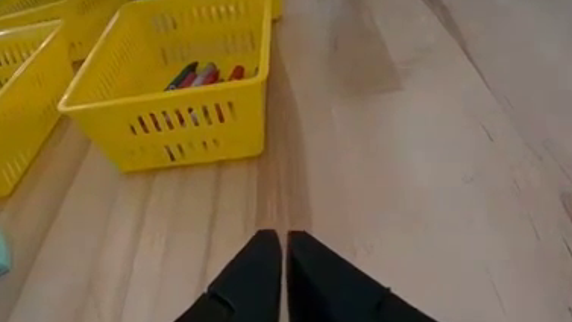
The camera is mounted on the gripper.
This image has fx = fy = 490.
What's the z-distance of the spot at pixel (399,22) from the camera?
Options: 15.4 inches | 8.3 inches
15.4 inches
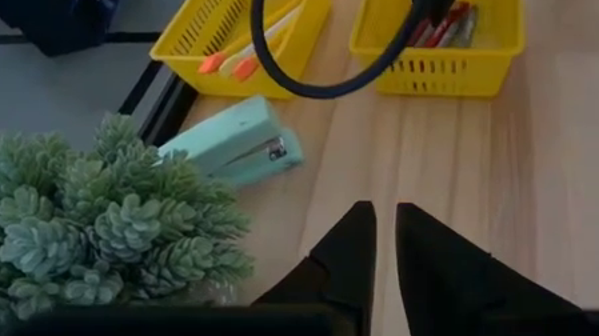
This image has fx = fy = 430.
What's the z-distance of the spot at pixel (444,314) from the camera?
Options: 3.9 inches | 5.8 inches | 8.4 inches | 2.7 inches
2.7 inches
